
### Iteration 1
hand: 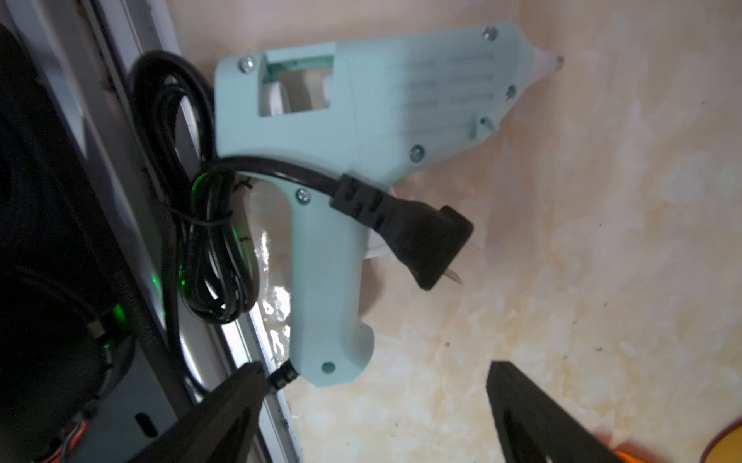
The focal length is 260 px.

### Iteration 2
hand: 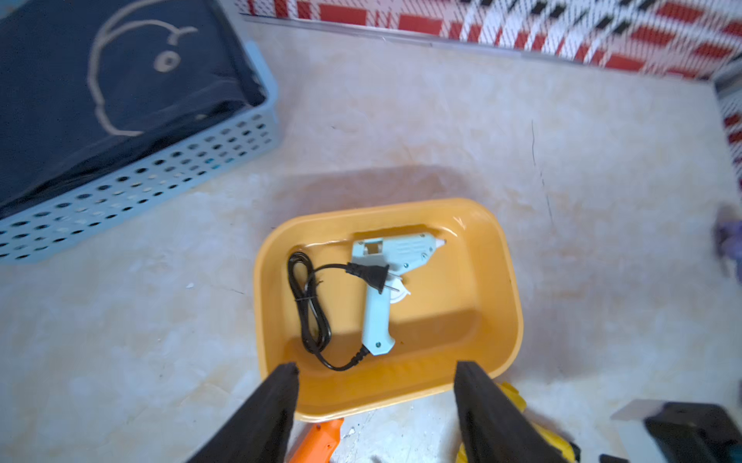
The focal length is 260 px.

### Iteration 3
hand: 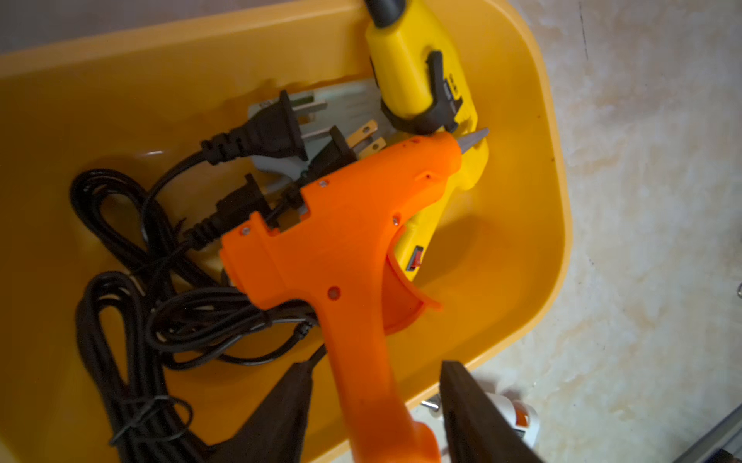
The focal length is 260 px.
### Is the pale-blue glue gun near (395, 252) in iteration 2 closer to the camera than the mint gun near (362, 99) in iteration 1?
No

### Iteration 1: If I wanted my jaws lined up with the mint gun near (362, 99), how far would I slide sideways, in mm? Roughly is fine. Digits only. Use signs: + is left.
+4

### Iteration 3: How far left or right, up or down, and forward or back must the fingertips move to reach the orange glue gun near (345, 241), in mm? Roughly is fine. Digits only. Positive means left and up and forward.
[+10, +43, +19]

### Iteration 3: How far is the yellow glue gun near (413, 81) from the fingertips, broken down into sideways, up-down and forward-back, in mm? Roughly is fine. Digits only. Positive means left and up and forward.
[-16, +91, +63]

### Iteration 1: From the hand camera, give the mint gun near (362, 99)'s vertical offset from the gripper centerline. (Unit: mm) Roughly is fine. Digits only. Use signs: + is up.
+85

